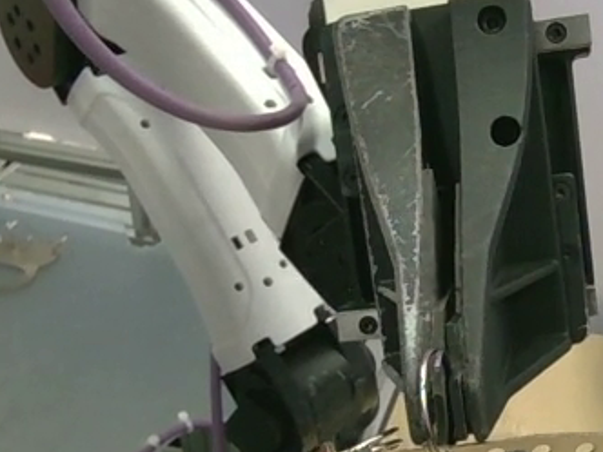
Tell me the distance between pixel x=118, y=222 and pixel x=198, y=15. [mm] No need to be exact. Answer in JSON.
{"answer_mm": 502}

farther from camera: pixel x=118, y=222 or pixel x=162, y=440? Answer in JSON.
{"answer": "pixel x=118, y=222"}

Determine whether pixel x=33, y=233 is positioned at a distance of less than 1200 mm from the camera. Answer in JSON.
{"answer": true}

